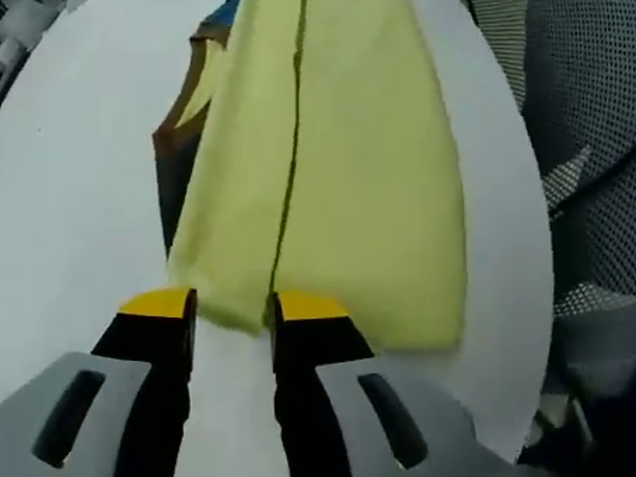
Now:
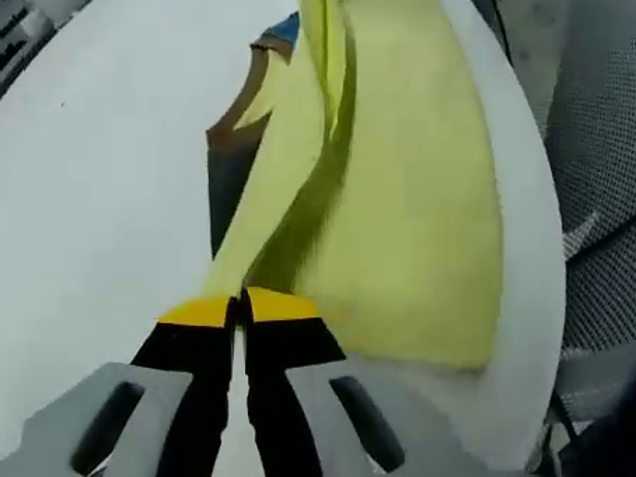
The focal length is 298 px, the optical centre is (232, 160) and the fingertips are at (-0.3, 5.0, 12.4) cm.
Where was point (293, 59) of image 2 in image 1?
[230, 44]
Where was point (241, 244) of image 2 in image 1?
[193, 237]
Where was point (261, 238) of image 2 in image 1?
[212, 230]
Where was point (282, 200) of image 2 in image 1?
[232, 190]
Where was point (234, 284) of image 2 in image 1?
[192, 276]
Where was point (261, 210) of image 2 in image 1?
[207, 204]
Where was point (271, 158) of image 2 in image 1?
[212, 150]
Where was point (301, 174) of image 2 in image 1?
[253, 160]
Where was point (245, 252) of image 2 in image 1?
[198, 245]
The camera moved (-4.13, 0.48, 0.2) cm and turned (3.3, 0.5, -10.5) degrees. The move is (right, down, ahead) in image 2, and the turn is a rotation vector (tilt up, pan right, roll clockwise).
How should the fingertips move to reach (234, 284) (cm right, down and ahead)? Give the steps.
Same point in image 1: (192, 276)
Lens distortion: too large to triangulate
Depth ~ 14.8 cm
Right of the camera ~ 0.1 cm
Down from the camera ~ 6.6 cm
From the fingertips = (right, down, depth) - fingertips = (0.1, 6.6, 14.8) - (-0.3, 5.0, 12.4) = (0.4, 1.6, 2.4) cm
Would closing now pinch that exact spot? no
